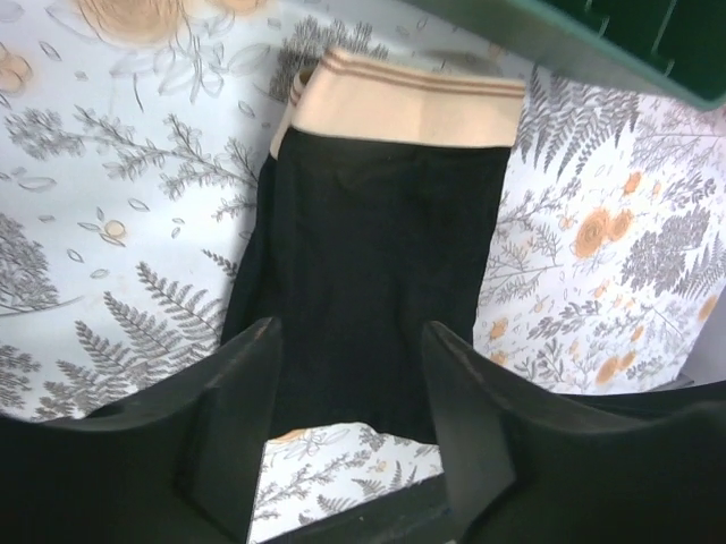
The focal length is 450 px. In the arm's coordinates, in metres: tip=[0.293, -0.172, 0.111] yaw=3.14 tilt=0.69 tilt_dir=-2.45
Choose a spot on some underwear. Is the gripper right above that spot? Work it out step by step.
Underwear: pixel (379, 197)
Spot straight below the gripper: (257, 247)
Error right in the image ~ 0.065 m
Error up in the image ~ 0.017 m
Image right, in the arm's axes = (cos(yaw), sin(yaw)) = (cos(3.14), sin(3.14)) = (-1.000, 0.002)
Image up, in the arm's axes = (-sin(yaw), cos(yaw)) = (-0.002, -1.000)
Move = error right * image right + error up * image up = 0.065 * (-1.000, 0.002) + 0.017 * (-0.002, -1.000) = (-0.065, -0.017) m
Goal = tip + move = (0.293, -0.172) + (-0.065, -0.017) = (0.228, -0.189) m
Distance to move = sqrt((-0.065)**2 + (-0.017)**2) = 0.067 m
Lined up (within 0.02 m)? 0.067 >= 0.02, so no
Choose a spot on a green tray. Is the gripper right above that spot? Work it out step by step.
Green tray: pixel (647, 45)
Spot straight below the gripper: (257, 247)
Error right in the image ~ 0.184 m
Error up in the image ~ 0.089 m
Image right, in the arm's axes = (cos(yaw), sin(yaw)) = (cos(3.14), sin(3.14)) = (-1.000, 0.002)
Image up, in the arm's axes = (-sin(yaw), cos(yaw)) = (-0.002, -1.000)
Move = error right * image right + error up * image up = 0.184 * (-1.000, 0.002) + 0.089 * (-0.002, -1.000) = (-0.184, -0.089) m
Goal = tip + move = (0.293, -0.172) + (-0.184, -0.089) = (0.109, -0.261) m
Distance to move = sqrt((-0.184)**2 + (-0.089)**2) = 0.204 m
Lined up (within 0.02 m)? 0.204 >= 0.02, so no
